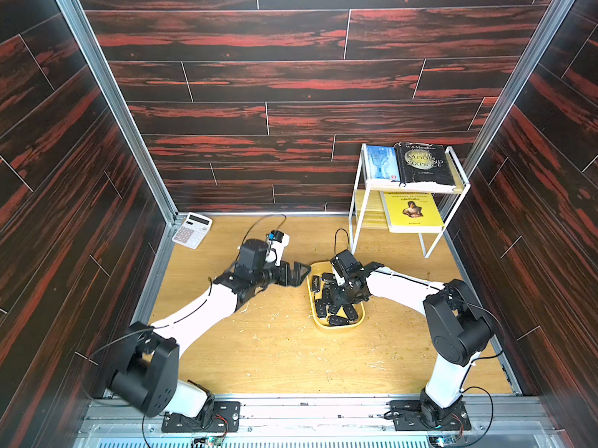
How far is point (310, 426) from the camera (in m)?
0.740
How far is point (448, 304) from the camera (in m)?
0.544
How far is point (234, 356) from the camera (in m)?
0.863
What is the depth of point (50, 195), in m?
0.647
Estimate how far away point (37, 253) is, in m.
0.615
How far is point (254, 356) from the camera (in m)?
0.860
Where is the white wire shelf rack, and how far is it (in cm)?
(414, 190), 83.2 cm
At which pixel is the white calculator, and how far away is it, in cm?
(192, 231), 115.0 cm
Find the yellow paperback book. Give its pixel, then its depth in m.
(405, 212), 0.971 m
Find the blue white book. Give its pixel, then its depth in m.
(382, 165), 0.891 m
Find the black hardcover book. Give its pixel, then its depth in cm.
(416, 162), 89.0 cm
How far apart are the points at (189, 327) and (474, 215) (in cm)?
104.7
